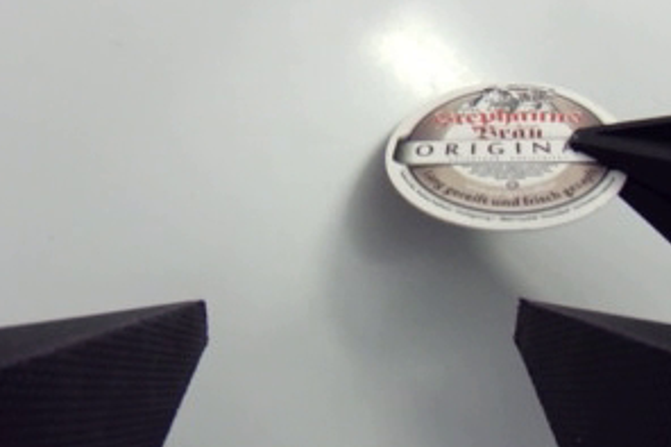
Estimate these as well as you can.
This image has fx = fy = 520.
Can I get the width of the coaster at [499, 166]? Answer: about 7.9 cm
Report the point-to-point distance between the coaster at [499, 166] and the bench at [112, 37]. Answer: about 18.0 cm
